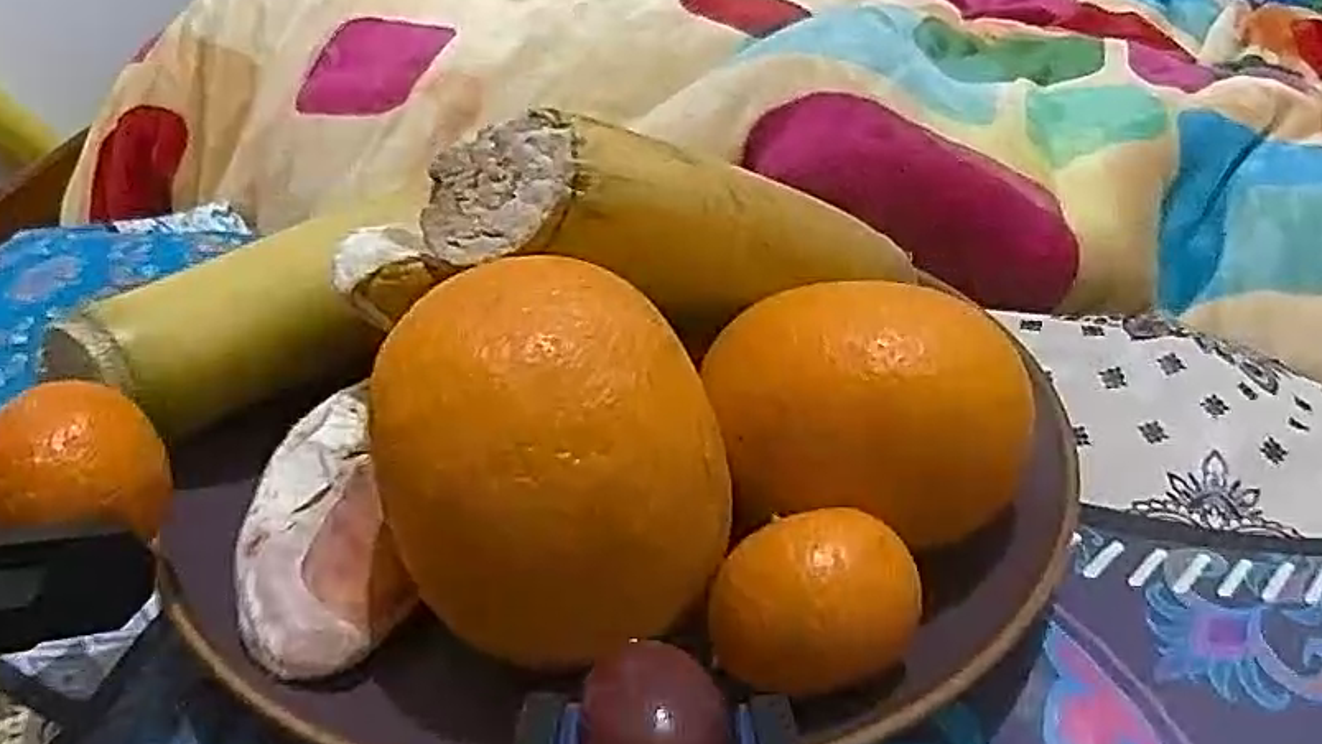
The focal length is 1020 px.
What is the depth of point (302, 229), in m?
0.227
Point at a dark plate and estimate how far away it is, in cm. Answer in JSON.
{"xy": [430, 711], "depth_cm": 16.2}
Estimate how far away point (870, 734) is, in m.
0.144
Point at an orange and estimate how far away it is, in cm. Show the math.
Location: (550, 466)
Endpoints: (387, 523), (705, 396)
Apparent span = sqrt((705 - 387)**2 + (523 - 396)**2) = 342 px
Actual span ~ 5.1 cm
Distance = focal length * actual span / apparent span = 1020 * 5.1 / 342 = 15.2 cm
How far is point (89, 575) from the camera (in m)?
0.140
